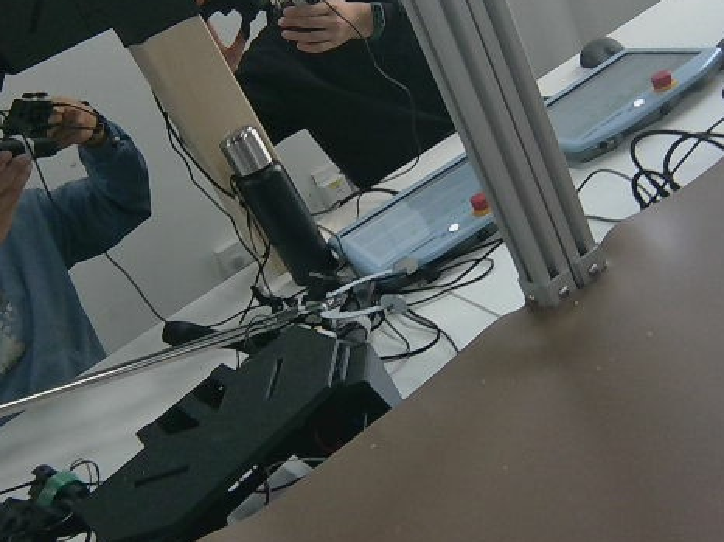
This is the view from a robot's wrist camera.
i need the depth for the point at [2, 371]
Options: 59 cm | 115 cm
115 cm
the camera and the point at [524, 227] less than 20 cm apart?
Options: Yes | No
No
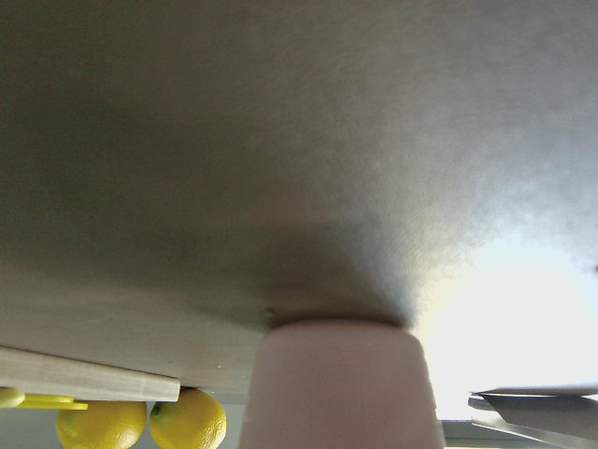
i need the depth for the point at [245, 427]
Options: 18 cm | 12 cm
12 cm
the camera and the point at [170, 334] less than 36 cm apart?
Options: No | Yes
Yes
